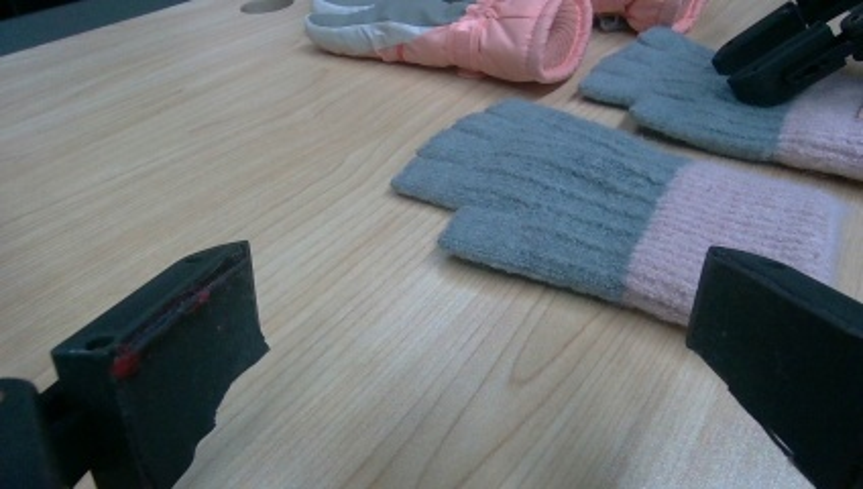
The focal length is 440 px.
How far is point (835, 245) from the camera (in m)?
0.137
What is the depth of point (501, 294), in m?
0.156
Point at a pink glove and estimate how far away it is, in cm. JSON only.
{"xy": [513, 39], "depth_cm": 23.8}
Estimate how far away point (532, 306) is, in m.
0.151
